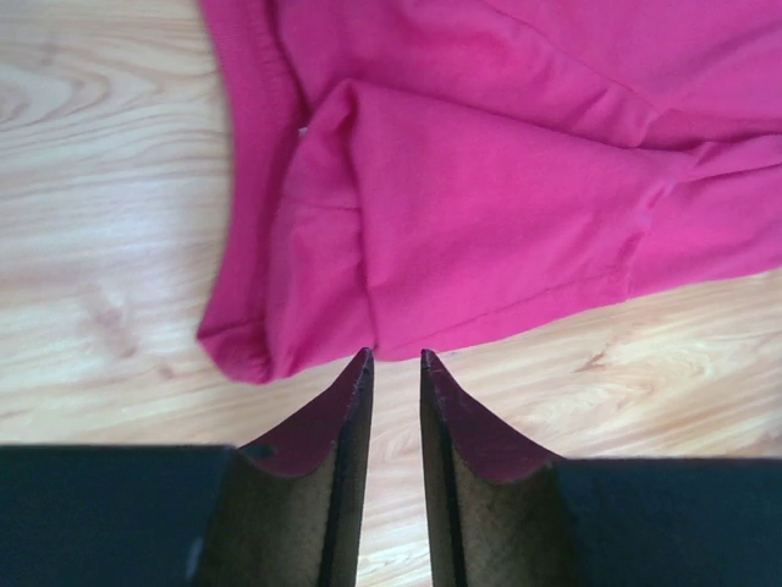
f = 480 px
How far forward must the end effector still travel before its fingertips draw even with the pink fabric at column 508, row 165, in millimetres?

116 millimetres

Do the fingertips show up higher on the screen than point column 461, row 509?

Yes

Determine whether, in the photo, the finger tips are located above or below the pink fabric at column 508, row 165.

Below

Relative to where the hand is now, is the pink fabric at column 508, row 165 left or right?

Right

